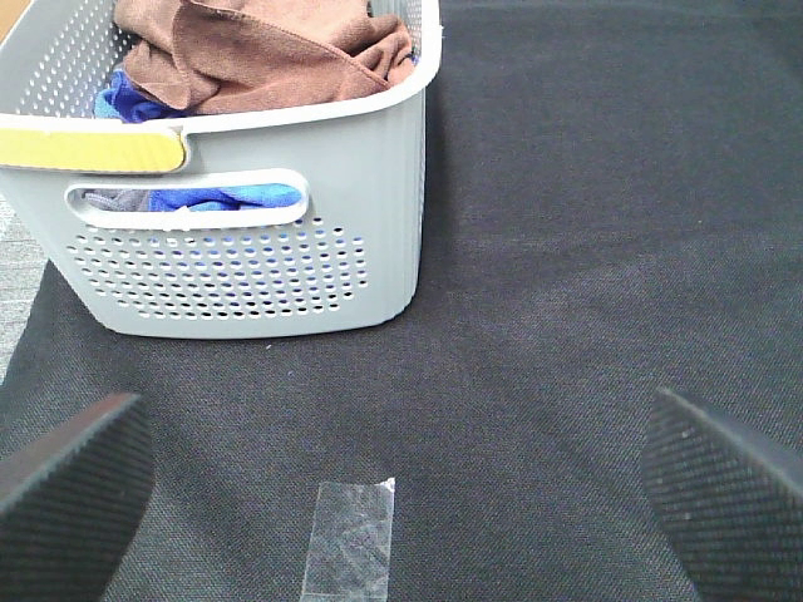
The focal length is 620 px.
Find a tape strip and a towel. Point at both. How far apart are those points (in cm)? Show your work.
Tape strip: at (353, 541), depth ≈ 34.3 cm
Towel: at (252, 52), depth ≈ 46.4 cm
Offset across the image ≈ 32.3 cm
Depth offset = 46.4 − 34.3 = 12.1 cm
Total distance = √(offset across the image² + depth offset²) = √(32.3² + 12.1²) = 34.5 cm
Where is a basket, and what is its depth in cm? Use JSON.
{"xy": [252, 269], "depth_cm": 36.4}
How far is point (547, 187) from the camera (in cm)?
52.2
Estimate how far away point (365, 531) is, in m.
0.35
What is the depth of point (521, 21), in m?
0.70
